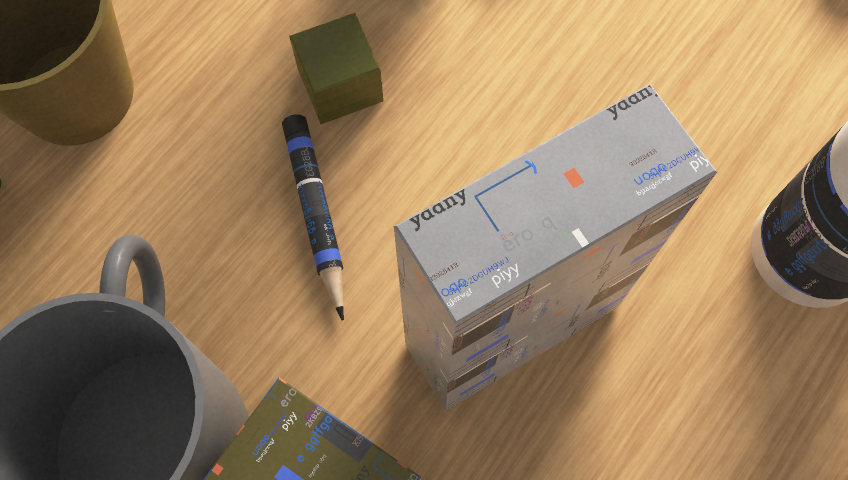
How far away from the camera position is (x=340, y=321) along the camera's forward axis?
0.450 m

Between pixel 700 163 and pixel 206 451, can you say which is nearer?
pixel 700 163

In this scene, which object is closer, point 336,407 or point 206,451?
point 206,451

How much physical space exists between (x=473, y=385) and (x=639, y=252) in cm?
10.5

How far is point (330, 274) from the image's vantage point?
446mm

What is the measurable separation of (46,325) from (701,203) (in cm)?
31.0

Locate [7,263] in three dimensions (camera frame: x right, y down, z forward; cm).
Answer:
(-20.6, 1.2, 46.0)

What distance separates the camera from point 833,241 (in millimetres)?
387

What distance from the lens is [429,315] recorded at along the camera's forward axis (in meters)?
0.319

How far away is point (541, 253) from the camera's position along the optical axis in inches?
11.23

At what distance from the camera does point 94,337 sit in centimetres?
39.8

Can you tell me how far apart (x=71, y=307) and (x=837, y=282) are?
1.064 feet

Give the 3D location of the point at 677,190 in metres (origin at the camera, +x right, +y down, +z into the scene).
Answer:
(0.079, -0.015, 0.292)

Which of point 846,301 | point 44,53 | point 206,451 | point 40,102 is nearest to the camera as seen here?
point 206,451

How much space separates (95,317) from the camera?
0.376m

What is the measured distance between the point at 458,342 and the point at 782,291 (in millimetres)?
217

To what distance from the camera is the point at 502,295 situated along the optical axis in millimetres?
281

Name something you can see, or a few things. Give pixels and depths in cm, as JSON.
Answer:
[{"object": "cube", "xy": [337, 68], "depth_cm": 45.6}, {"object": "marker", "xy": [315, 207], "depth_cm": 45.6}]
